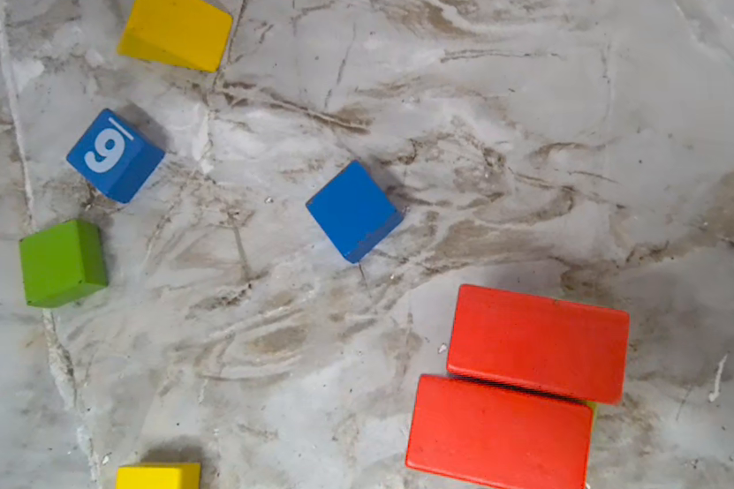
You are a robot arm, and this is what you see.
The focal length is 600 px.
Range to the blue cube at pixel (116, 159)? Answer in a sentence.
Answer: The camera is 275 mm from the blue cube at pixel (116, 159).
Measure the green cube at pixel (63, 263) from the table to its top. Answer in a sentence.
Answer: It stands 15 mm high.
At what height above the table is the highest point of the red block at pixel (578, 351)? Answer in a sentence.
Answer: Its top is 46 mm up.
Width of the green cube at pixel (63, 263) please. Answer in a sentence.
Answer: That'd be about 34 mm.
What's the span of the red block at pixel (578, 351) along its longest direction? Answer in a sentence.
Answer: It's 59 mm long.
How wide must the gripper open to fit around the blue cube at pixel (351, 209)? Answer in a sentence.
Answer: That'd be about 29 mm.
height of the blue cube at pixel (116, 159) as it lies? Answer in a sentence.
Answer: It stands 15 mm high.
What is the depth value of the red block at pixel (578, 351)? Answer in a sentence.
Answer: Its depth is about 200 mm.
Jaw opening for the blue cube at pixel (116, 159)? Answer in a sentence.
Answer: That'd be about 34 mm.
